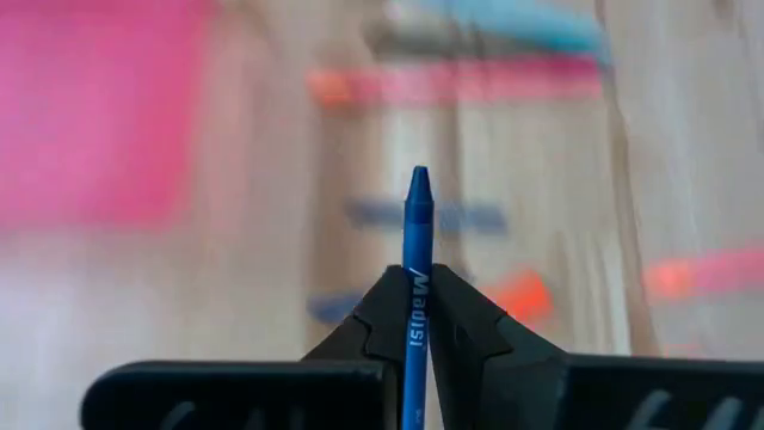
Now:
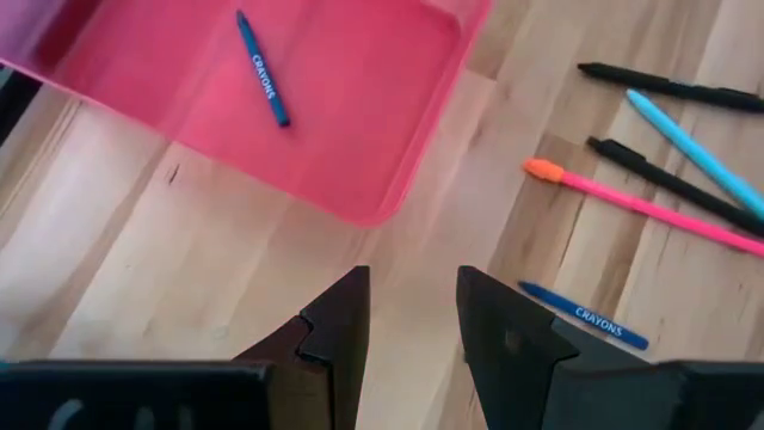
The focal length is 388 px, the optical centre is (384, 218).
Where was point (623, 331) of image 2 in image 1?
[475, 220]
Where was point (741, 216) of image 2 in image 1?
[554, 54]
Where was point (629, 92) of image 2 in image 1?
out of view
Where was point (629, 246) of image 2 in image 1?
[451, 132]
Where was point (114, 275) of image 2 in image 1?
out of view
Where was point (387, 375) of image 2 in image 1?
hidden
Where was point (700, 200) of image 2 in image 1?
[505, 55]
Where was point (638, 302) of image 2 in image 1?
[482, 185]
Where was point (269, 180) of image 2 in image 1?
[47, 223]
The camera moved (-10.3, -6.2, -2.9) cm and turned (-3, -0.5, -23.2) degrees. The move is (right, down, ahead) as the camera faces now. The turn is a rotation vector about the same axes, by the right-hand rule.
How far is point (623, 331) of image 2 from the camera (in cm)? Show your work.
Match in image 1: (475, 220)
Lens distortion: small
Without the rotation = (475, 220) rotated by (3, 0.5, 23.2) degrees = (474, 237)
Disparity in x = 474 - 623 = -149 px
Pixels from centre = 474 - 384 = 90 px
Depth = (focal length * move right - pixels from centre * move ahead) / disparity = (388 * (-10.3) - 90 * (-2.9)) / (-149) = (-3996.4 - (-261)) / (-149) = -3735.4 / (-149) = 25.1 cm
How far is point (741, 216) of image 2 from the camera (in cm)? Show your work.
Match in image 1: (554, 54)
Lens distortion: small
Without the rotation = (554, 54) rotated by (3, 0.5, 23.2) degrees = (617, 113)
Disparity in x = 617 - 741 = -124 px
Pixels from centre = 617 - 384 = 233 px
Depth = (focal length * move right - pixels from centre * move ahead) / disparity = (388 * (-10.3) - 233 * (-2.9)) / (-124) = (-3996.4 - (-675.7)) / (-124) = -3320.7 / (-124) = 26.8 cm
